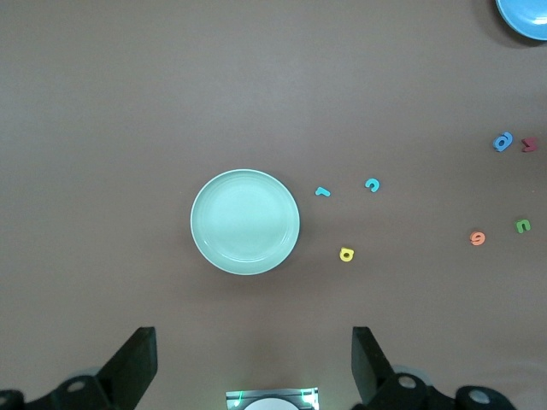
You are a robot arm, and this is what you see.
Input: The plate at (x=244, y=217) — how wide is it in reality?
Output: Around 19.8 centimetres.
